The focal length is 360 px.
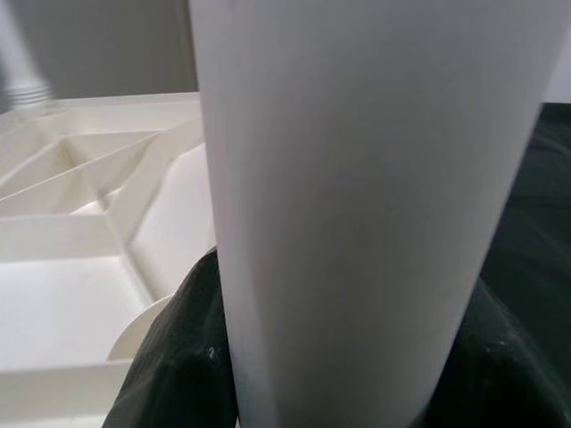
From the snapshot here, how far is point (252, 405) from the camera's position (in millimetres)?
62

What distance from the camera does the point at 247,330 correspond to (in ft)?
0.189

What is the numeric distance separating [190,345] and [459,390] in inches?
1.67

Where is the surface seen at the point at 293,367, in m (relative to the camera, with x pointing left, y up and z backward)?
(-0.001, -0.025, -0.056)

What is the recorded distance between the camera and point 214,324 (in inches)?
2.31

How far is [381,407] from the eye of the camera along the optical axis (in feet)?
0.184

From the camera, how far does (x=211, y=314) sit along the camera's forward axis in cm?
6.0

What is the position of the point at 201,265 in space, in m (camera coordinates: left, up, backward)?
(0.016, -0.011, -0.070)

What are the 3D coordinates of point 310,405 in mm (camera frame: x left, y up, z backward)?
(-4, -31, -58)

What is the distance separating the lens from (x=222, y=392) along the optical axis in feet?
0.191

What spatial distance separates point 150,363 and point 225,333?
0.012m

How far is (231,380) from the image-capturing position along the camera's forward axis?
0.061 metres

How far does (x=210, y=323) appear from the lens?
0.192 feet

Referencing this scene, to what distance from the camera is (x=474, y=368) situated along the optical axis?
5.5 centimetres
